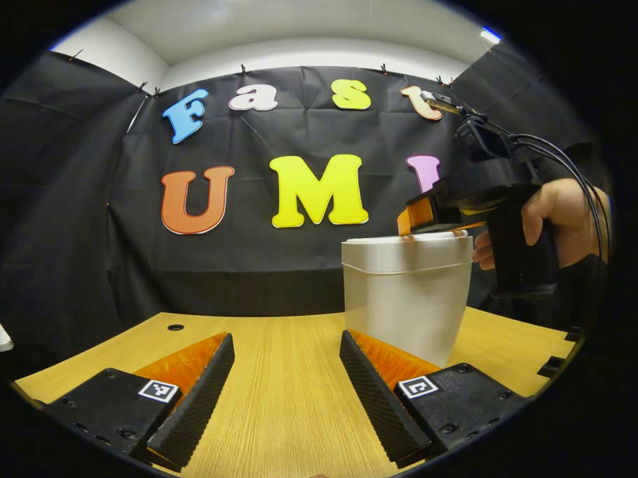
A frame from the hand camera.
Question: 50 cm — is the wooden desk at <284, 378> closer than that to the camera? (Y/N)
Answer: Y

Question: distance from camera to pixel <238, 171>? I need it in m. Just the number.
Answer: 0.699

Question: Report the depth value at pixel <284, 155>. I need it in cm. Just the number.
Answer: 73.0

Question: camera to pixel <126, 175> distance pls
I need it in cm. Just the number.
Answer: 58.5

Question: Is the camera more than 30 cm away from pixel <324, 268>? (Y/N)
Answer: Y

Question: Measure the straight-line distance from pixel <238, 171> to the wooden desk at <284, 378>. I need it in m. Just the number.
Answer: 0.702

